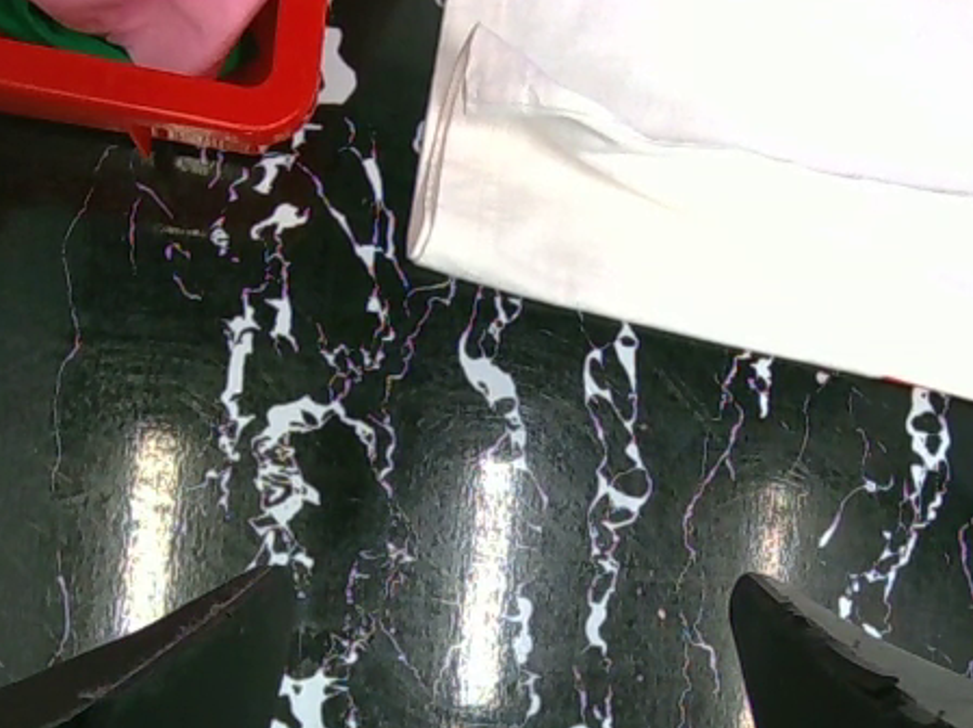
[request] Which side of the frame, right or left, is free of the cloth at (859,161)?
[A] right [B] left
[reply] [B]
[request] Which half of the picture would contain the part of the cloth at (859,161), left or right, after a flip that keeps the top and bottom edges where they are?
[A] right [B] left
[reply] [B]
